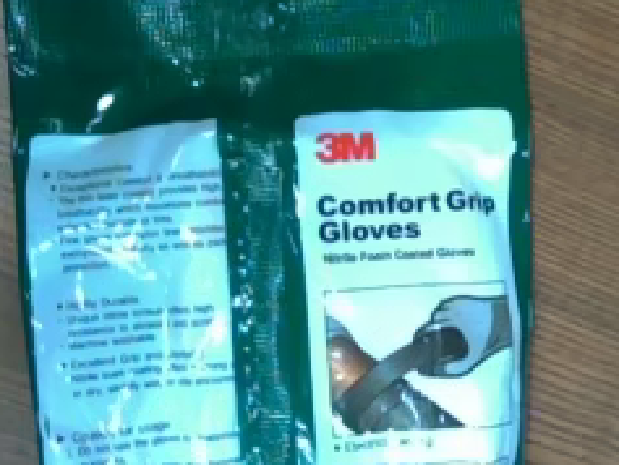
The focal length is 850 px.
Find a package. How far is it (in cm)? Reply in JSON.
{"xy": [272, 111], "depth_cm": 23.0}
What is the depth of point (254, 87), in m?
0.231
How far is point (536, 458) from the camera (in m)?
0.249
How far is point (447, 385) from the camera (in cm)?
22.6
